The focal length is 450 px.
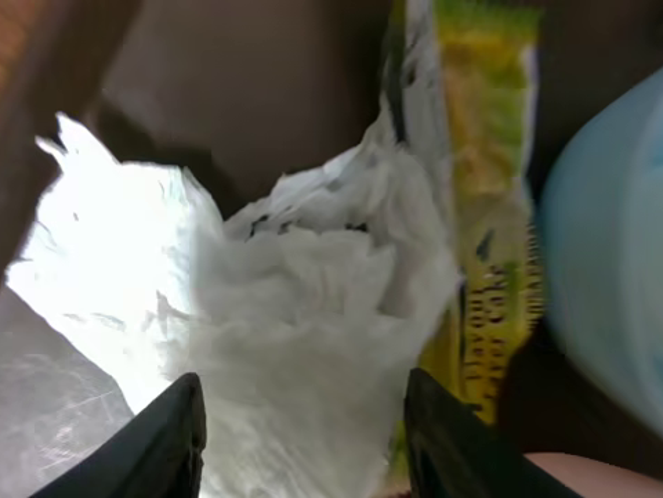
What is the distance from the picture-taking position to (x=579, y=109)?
0.486 feet

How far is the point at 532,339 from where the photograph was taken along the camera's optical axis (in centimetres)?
14.5

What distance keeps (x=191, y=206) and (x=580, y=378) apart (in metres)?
0.131

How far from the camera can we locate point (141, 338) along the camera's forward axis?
0.104m

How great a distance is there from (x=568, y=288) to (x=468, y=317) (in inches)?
1.15

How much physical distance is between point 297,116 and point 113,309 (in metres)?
0.072

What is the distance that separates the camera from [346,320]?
0.101 m

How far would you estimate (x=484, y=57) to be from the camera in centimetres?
11.6

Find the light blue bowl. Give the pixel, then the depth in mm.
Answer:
(651,237), 102 mm

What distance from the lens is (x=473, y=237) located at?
0.117 meters

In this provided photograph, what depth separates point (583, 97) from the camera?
0.148m

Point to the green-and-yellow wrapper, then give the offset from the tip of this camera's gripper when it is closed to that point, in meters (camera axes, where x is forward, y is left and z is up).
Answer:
(486, 208), offset (0.023, -0.047, 0.045)

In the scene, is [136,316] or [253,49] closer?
[136,316]

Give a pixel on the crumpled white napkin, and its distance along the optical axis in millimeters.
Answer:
(271, 277), 104 millimeters

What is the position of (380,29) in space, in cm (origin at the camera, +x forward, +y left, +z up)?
(13.4, -1.4, 6.5)

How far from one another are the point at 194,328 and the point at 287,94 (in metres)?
0.071

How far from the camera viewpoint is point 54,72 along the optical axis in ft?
0.375

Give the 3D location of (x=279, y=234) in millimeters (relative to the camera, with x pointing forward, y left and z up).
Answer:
(107, 13, 4)
